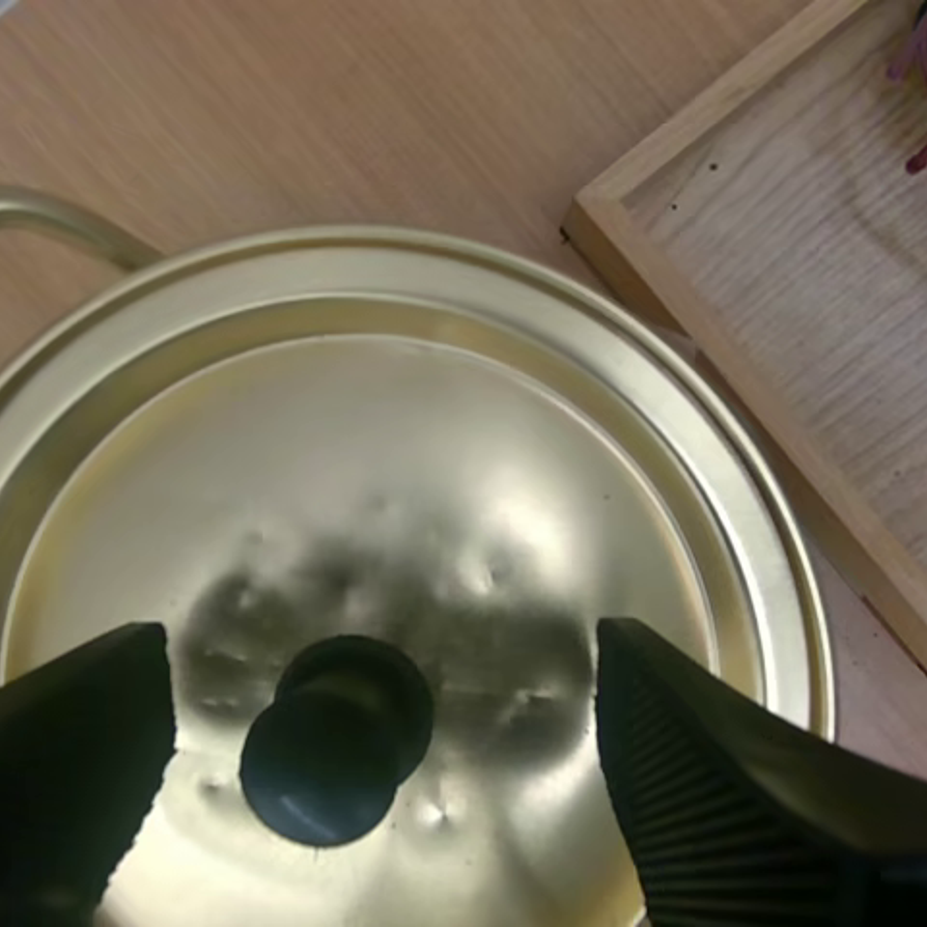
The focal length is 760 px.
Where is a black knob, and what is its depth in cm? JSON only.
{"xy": [338, 738], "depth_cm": 10.6}
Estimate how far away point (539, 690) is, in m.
0.132
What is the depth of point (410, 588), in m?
0.133
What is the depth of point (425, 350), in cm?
14.0
